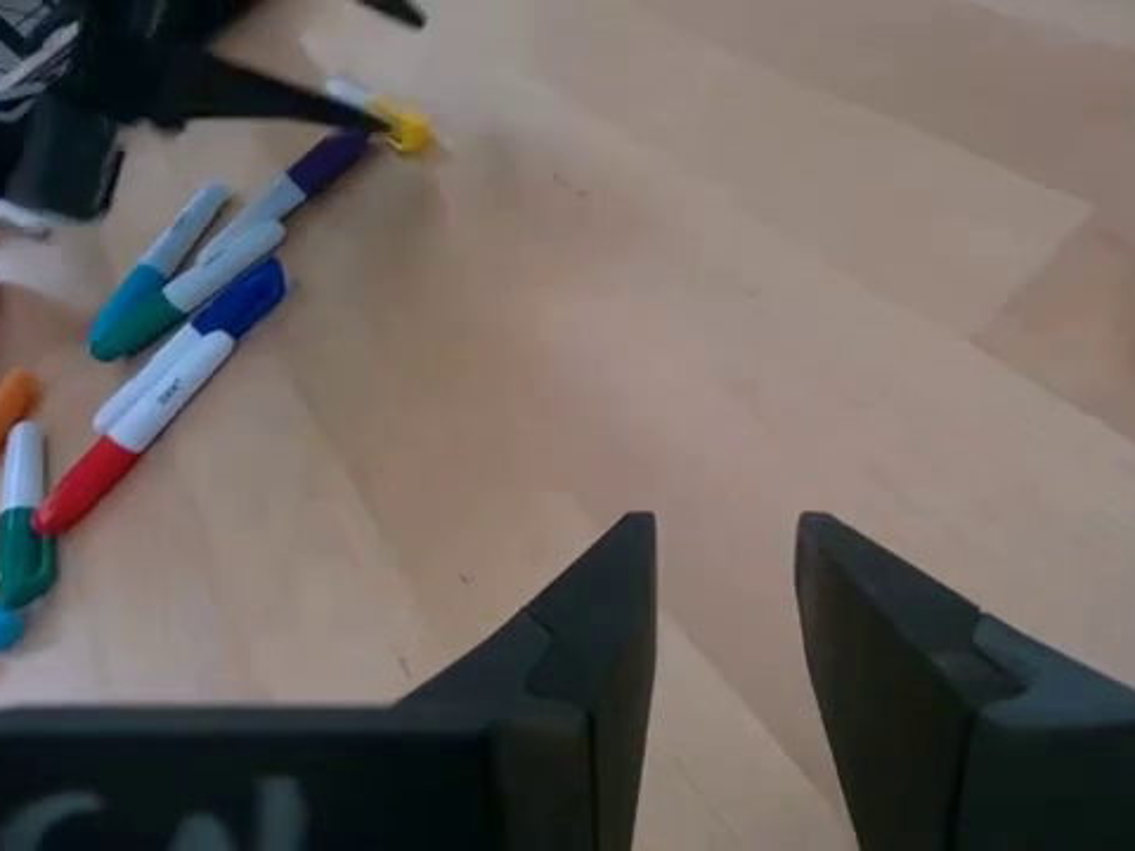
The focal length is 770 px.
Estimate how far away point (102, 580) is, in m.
0.24
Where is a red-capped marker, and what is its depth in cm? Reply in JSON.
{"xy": [112, 457], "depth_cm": 25.8}
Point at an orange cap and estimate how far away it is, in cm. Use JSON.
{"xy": [13, 398], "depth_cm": 30.1}
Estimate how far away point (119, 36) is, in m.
0.23
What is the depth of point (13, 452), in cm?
27.6
